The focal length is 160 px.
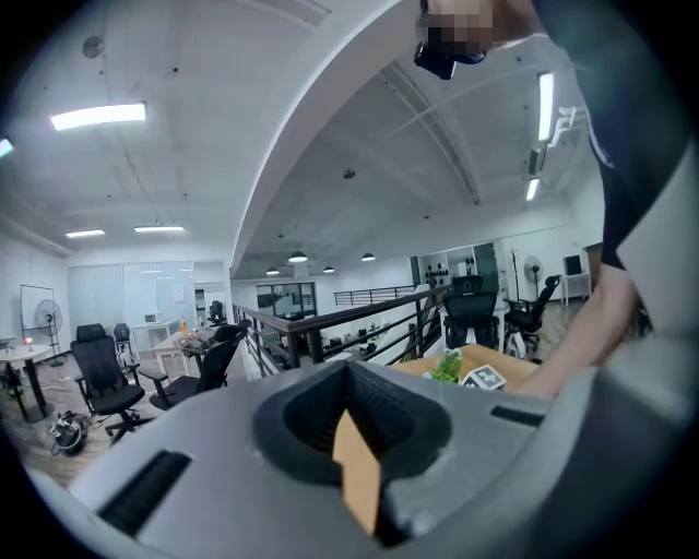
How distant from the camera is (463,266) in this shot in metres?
5.25

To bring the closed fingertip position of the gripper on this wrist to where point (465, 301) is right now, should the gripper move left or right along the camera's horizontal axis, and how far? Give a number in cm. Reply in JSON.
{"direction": "right", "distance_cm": 108.6}

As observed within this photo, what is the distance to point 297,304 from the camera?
628.7 cm

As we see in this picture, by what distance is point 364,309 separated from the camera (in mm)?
1216

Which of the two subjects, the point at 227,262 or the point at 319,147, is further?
the point at 227,262

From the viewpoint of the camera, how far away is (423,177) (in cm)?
326.5

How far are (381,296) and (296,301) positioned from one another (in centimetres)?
333.6

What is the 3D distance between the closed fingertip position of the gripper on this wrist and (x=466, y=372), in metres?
0.75

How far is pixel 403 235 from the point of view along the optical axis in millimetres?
5698

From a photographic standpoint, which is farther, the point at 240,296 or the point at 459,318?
the point at 240,296

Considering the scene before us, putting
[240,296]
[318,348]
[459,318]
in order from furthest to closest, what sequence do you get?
[240,296], [459,318], [318,348]

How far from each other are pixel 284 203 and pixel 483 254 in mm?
6525

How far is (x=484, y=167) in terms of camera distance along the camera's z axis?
2665 millimetres

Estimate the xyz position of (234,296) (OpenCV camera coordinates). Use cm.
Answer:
(-418.1, 63.3, 526.3)

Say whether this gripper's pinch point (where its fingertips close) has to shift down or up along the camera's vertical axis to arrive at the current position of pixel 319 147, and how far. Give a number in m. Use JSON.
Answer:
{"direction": "up", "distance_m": 2.204}

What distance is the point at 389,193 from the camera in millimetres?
3882

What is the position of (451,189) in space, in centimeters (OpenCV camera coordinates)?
(277.9, -244.6, 373.8)

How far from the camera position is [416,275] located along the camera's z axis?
5.75 meters

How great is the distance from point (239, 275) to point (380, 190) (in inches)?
214.79

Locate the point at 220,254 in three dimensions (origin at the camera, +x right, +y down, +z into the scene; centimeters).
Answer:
(-362.3, -67.8, 390.2)

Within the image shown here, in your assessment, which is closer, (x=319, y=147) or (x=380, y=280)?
(x=319, y=147)

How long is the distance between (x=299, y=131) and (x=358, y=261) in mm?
5756

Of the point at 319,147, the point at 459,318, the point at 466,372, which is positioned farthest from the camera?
the point at 319,147

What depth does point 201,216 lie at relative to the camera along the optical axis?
10.645ft

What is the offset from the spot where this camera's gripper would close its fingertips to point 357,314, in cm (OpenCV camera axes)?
(5.1, 20.3, 104.3)

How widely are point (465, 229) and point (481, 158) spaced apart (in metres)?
2.71

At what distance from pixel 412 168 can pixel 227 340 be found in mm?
4041
